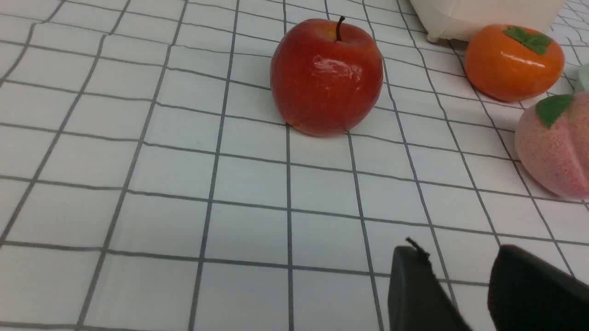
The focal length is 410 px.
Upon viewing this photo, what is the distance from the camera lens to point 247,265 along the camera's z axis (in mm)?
217

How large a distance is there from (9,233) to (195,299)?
0.092 meters

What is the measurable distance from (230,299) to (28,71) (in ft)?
0.679

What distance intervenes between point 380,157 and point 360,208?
5.7 cm

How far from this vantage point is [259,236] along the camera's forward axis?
0.233 m

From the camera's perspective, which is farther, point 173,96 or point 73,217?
point 173,96

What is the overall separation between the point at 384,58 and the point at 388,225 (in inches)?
8.34

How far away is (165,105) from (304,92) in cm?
10.1

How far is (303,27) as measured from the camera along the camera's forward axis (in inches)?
10.34

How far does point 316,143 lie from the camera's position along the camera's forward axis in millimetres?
298

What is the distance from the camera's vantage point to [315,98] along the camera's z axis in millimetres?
259

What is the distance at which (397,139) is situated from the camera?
32.6cm

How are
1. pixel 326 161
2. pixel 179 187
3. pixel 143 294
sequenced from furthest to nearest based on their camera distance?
pixel 326 161
pixel 179 187
pixel 143 294

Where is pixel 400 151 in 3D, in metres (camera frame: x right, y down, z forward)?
(0.078, -0.015, 0.316)

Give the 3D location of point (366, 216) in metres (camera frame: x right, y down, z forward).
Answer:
(0.043, 0.029, 0.260)

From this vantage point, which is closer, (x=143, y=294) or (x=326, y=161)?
(x=143, y=294)

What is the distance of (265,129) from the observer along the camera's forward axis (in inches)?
11.53

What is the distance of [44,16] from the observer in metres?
0.327

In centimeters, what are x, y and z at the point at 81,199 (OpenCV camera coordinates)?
(-11.3, 1.5, 21.9)

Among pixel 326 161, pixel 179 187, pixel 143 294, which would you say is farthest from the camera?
pixel 326 161

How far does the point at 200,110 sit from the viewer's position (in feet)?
0.958

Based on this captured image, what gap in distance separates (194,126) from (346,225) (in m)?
0.121
